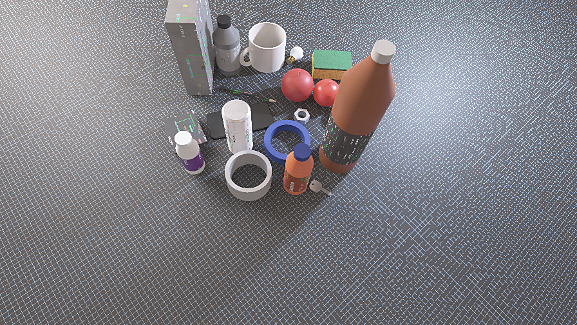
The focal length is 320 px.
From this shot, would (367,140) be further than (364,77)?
Yes

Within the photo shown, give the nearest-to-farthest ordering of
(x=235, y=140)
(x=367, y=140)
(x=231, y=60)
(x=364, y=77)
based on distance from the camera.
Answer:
(x=364, y=77) → (x=367, y=140) → (x=235, y=140) → (x=231, y=60)

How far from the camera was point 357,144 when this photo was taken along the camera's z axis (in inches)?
22.99

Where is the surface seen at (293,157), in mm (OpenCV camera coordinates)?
(9, -9, 562)

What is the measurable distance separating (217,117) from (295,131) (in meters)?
0.179

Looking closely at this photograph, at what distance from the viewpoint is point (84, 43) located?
81.0 centimetres

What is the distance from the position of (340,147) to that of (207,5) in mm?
442

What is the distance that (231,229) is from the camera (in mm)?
622

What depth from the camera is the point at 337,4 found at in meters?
0.947

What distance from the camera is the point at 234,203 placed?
646 mm

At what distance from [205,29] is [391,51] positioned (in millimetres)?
430

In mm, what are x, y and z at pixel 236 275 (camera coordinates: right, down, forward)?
(-96, 207, 584)

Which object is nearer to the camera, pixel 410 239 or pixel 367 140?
pixel 367 140

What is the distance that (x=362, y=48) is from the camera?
87.0cm

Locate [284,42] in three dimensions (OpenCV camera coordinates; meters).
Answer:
(-0.008, -0.285, 0.761)

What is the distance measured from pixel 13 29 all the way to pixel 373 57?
3.019 feet

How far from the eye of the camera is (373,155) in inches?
28.34

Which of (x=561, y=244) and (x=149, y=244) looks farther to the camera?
(x=561, y=244)

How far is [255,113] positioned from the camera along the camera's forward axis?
0.739 metres

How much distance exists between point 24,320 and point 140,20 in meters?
0.726

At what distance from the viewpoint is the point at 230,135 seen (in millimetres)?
621

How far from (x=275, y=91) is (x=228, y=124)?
0.233 meters

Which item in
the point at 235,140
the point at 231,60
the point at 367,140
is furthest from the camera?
the point at 231,60
